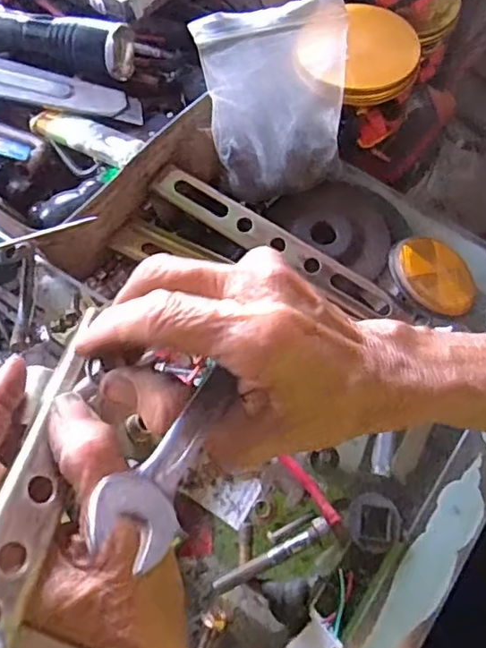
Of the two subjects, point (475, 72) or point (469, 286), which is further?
point (475, 72)

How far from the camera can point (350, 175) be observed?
1.290ft

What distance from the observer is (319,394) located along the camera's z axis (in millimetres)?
226

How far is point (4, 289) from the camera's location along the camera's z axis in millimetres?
373

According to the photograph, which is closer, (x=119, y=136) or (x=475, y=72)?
(x=119, y=136)

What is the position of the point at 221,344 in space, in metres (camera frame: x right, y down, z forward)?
(-0.007, 0.006, 0.205)

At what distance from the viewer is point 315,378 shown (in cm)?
22.3

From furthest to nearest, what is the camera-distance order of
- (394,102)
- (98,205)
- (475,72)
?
(475,72)
(394,102)
(98,205)

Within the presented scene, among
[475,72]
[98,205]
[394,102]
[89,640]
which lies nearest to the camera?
[89,640]

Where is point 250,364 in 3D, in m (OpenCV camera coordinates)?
(0.003, 0.013, 0.208)

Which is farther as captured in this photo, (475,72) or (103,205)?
(475,72)

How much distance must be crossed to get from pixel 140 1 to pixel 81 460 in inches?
11.62

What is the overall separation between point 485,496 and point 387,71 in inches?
10.26

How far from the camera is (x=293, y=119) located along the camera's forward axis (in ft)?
1.110

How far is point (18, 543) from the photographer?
20.8cm

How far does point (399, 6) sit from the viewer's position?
0.408 metres

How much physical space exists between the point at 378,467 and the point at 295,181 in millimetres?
177

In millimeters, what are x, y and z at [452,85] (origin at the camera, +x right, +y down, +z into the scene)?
(208, -236, 530)

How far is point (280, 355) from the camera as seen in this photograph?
207mm

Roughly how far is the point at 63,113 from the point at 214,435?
24.5 cm

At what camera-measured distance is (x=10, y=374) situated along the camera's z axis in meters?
0.236

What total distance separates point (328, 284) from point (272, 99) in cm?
11.6

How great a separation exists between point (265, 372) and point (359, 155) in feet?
0.817
